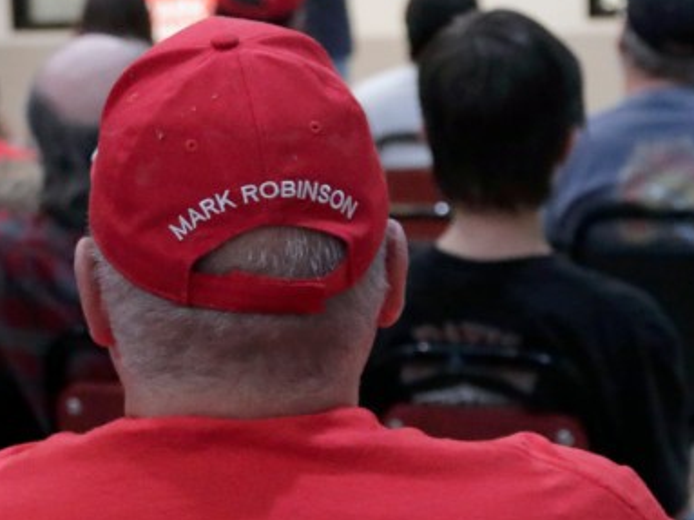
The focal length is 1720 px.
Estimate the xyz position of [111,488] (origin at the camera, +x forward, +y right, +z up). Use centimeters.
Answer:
(99, -14, -13)

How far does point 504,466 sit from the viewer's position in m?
1.00

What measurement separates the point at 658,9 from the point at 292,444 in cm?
243

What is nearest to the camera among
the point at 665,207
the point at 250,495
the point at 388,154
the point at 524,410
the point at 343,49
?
the point at 250,495

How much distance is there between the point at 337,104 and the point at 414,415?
111 cm

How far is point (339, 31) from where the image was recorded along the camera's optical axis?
20.7 feet

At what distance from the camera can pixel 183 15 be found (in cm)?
605

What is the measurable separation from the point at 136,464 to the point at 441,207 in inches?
94.6

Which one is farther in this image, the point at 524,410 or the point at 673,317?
the point at 673,317

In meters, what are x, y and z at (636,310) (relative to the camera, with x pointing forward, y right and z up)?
(2.11, 0.35, -0.06)

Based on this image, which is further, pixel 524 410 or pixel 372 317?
pixel 524 410

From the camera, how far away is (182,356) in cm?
103

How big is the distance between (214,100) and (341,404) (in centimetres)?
20

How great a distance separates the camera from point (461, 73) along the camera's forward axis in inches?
87.0

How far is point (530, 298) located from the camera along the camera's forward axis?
2.10 metres

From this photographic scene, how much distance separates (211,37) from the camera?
1.05 meters

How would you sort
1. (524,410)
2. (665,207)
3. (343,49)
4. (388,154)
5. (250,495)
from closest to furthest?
(250,495)
(524,410)
(665,207)
(388,154)
(343,49)

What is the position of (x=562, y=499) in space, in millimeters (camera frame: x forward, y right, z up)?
(979, 121, -135)

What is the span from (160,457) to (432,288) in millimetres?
1153

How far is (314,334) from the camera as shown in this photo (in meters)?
1.04

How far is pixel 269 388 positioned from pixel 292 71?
0.62 ft

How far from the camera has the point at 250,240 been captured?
1.00 metres

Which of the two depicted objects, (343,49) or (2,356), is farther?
(343,49)
